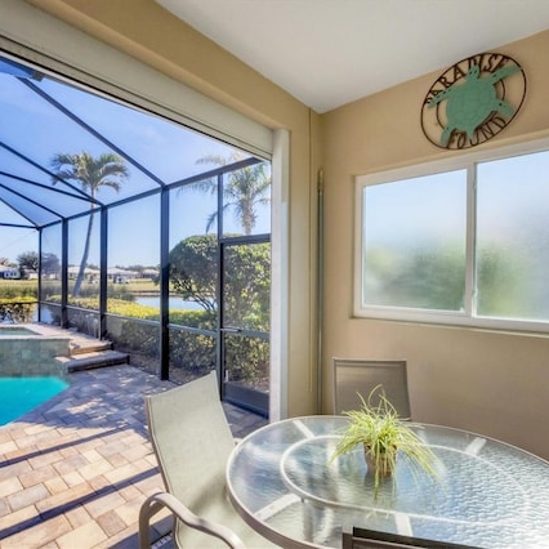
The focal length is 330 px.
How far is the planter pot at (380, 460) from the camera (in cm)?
132.4
